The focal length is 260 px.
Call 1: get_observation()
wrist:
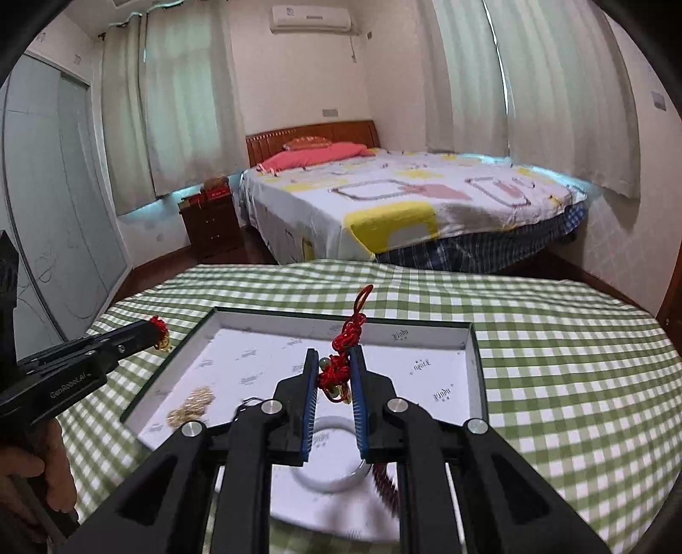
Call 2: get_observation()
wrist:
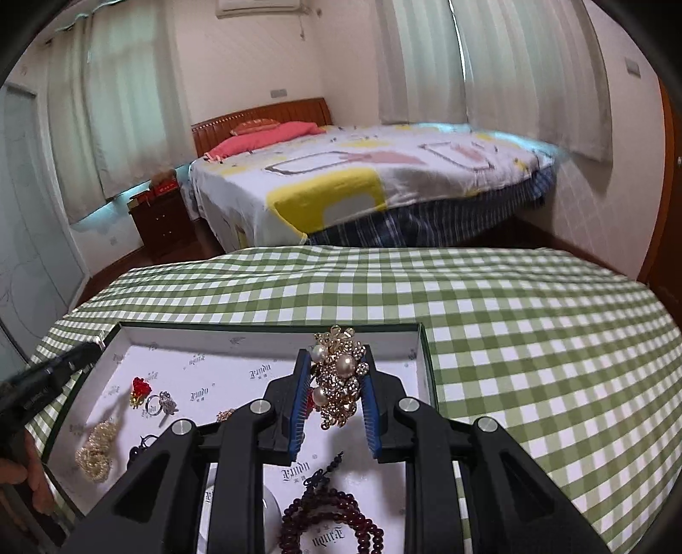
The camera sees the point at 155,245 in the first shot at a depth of 209 centimetres.
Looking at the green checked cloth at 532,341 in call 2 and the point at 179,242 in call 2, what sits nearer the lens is the green checked cloth at 532,341 in call 2.
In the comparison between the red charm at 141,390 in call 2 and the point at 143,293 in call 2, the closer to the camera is the red charm at 141,390 in call 2.
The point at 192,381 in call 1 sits 27 centimetres from the camera.
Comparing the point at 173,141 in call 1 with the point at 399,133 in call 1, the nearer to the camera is the point at 173,141 in call 1.
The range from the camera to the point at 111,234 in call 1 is 171 centimetres.
